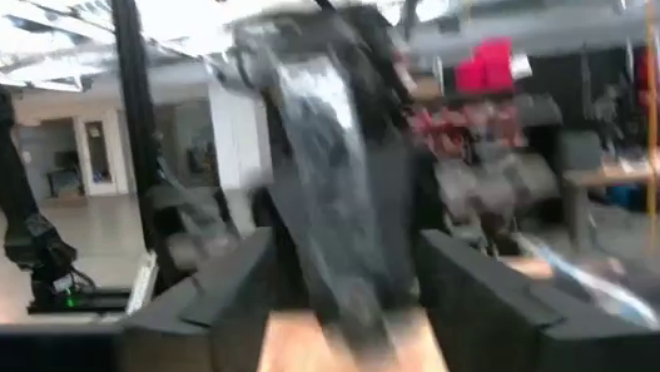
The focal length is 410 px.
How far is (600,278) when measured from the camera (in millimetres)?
498

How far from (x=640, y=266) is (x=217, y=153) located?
190.84 inches

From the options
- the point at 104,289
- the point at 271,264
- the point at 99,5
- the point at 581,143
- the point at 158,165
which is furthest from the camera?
the point at 99,5

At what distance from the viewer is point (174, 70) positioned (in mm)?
4964

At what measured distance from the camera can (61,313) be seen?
2.295ft

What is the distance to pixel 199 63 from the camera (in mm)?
4955

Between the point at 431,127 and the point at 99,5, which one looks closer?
the point at 431,127

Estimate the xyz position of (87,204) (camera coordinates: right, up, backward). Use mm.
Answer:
(-3126, -242, -4990)

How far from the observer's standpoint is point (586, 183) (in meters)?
1.942

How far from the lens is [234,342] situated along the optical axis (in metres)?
0.068

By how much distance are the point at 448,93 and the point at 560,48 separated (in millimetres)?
3157

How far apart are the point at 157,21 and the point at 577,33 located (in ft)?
14.814

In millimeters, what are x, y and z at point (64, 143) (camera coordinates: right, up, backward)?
(-3253, 520, -4706)

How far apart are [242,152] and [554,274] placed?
15.414ft

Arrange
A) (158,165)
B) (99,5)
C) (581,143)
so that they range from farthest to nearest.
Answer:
1. (99,5)
2. (581,143)
3. (158,165)

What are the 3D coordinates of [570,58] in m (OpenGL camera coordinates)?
(2.465, 1.318, -4.259)

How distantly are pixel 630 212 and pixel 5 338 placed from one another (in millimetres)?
4252

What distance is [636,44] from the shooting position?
14.037ft

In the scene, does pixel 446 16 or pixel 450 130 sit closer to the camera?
pixel 450 130

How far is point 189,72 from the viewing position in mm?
4961

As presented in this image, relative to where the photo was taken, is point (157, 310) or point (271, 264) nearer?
point (157, 310)

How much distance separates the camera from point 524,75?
14.387 ft

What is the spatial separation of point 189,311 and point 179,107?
541.8 centimetres
